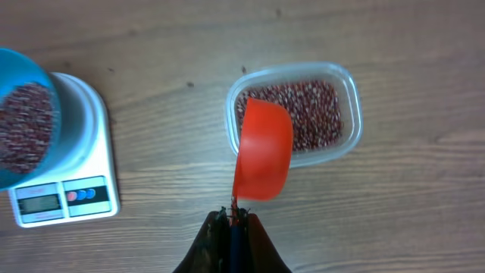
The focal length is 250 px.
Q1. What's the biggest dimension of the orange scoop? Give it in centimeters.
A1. 5.4

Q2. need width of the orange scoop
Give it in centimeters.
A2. 2.8

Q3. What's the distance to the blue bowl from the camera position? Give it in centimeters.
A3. 32.9

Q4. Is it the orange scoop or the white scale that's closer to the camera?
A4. orange scoop

